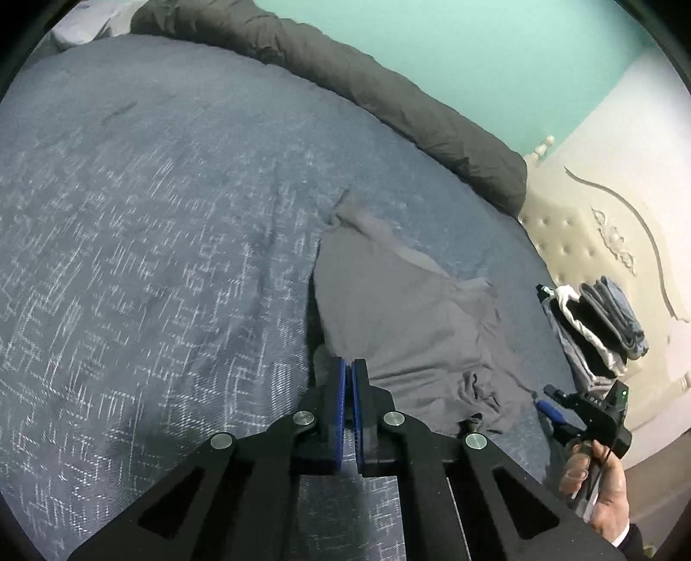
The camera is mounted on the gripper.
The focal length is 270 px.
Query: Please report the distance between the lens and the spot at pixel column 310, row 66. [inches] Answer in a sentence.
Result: From the lens, the spot at pixel column 310, row 66 is about 23.6 in away.
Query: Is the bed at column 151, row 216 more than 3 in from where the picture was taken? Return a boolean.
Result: True
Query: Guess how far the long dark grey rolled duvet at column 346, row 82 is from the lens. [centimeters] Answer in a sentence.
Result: From where the picture was taken, the long dark grey rolled duvet at column 346, row 82 is about 66.1 cm away.
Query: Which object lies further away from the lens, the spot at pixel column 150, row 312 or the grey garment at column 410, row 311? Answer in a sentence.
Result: Given the spot at pixel column 150, row 312 and the grey garment at column 410, row 311, the farther one from the lens is the grey garment at column 410, row 311.
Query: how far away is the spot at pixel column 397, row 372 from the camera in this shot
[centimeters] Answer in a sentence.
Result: The spot at pixel column 397, row 372 lies at roughly 18.8 cm from the camera.
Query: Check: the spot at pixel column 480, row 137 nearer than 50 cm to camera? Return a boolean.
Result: False
